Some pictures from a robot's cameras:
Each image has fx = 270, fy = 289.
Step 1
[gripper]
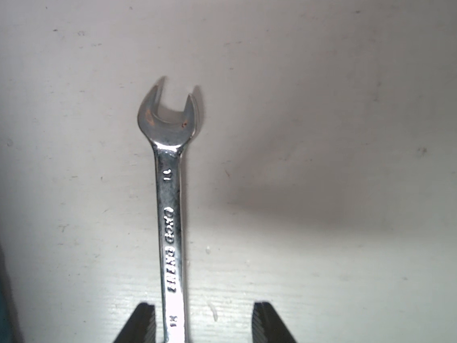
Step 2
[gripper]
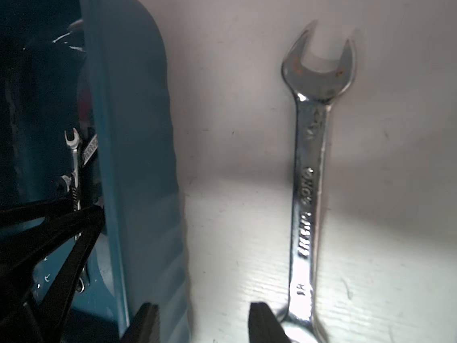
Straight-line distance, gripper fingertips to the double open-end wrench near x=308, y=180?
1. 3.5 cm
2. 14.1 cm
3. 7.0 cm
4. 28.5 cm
3
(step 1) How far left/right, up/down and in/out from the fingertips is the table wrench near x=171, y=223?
left 1.4 cm, up 0.4 cm, forward 4.4 cm
